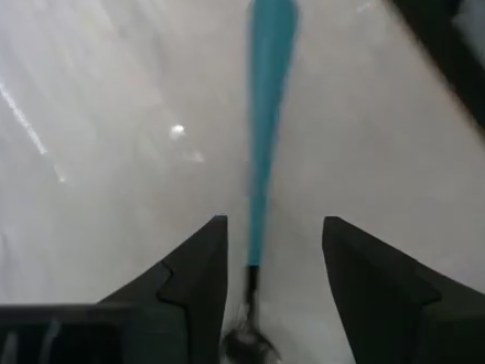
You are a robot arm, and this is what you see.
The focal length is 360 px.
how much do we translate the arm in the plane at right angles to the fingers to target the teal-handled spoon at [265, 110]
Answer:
About 0.3 centimetres left and 3.0 centimetres up.
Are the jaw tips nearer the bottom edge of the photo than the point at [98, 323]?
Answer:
No.
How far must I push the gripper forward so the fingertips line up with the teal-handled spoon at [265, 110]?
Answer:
3.5 centimetres or so.
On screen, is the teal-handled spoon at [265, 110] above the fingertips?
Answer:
Yes.
